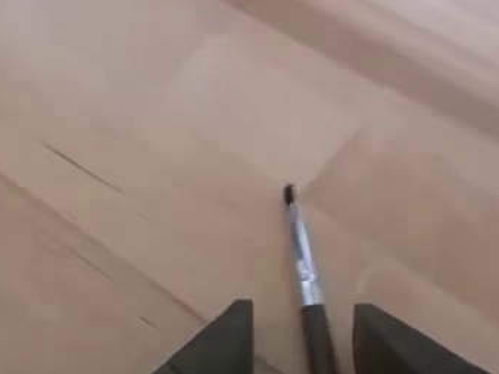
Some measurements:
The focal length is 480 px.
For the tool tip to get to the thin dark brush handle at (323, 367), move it 0.3 centimeters to the right, 0.9 centimeters down and 0.3 centimeters back.
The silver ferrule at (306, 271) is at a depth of 12.4 centimeters.
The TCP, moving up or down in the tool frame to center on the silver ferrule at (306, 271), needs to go 0.5 centimeters up.
